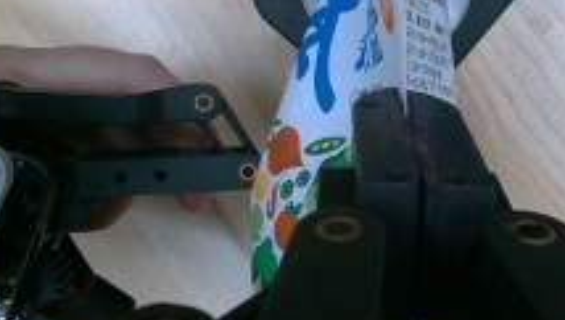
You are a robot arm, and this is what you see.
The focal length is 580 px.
> How far does the camera sit from point (x=505, y=136)? No need to be exact. Tell me briefly.
Along the camera's viewing axis, point (x=505, y=136) is 10 inches out.
> Point (x=59, y=141) or point (x=545, y=88), which one's closer? Tell me briefly.
Depth-wise, of point (x=545, y=88) and point (x=59, y=141), the nearer is point (x=59, y=141).
> Depth to point (x=444, y=308), please. No need to be exact. Tell me briefly.
Looking through the camera, point (x=444, y=308) is about 3 inches away.
> How far away from the viewer does point (x=51, y=109) sit? No need to be exact. Tell me briefly.
Point (x=51, y=109) has a depth from the camera of 7 inches.
> If I drew a straight line from point (x=444, y=308) to point (x=505, y=136), how long would it be? No need to be exact. Tell me briefly.
The 3D distance between point (x=444, y=308) and point (x=505, y=136) comes to 8 inches.
